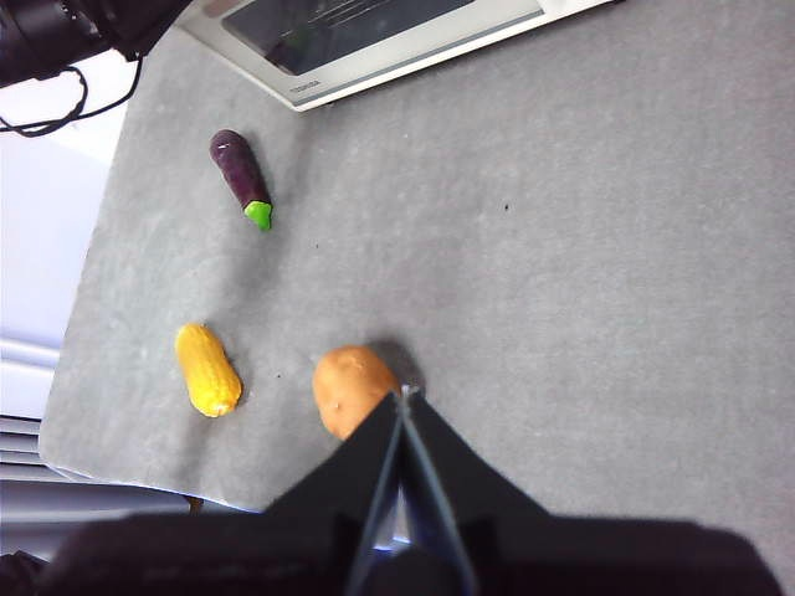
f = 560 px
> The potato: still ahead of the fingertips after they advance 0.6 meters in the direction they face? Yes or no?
No.
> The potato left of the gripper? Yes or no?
Yes.
